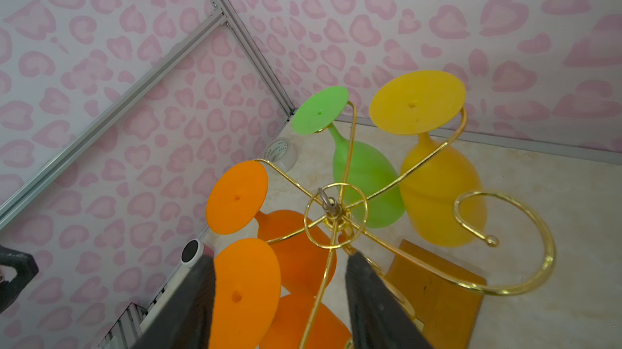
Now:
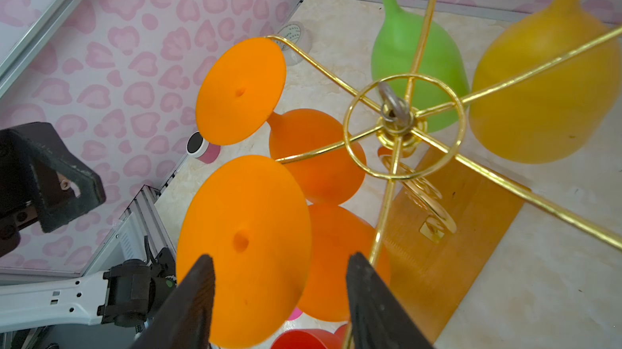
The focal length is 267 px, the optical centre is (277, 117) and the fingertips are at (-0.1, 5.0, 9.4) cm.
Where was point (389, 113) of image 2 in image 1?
[328, 206]
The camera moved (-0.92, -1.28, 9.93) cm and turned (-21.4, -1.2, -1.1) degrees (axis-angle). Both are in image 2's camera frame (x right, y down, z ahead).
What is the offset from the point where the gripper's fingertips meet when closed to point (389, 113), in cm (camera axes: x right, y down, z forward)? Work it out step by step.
Match in image 1: (328, 206)
Lens distortion: small
With the camera's turn undone = (328, 206) rotated by (21.4, 1.2, 1.1) degrees = (330, 104)
Shift in x = 330 - 389 = -59 px
Pixels from centre = 330 - 277 = 53 px
Depth = (focal length · move right - pixels from centre · move ahead) / shift = (267 · (-0.92) - 53 · 9.93) / (-59) = (-245.64 - 526.29) / (-59) = -771.93 / (-59) = 13.1 cm
Right of the camera = (x - centre x) · depth / focal length = (389 - 277) · 13.1 / 267 = 5.5 cm
Down from the camera = (y - centre y) · depth / focal length = (113 - 117) · 13.1 / 267 = -0.2 cm
From the fingertips = (right, down, depth) - fingertips = (5.5, -0.2, 13.1) - (-0.1, 5.0, 9.4) = (5.6, -5.2, 3.7) cm
If I closed now, would that point be between the fingertips? no
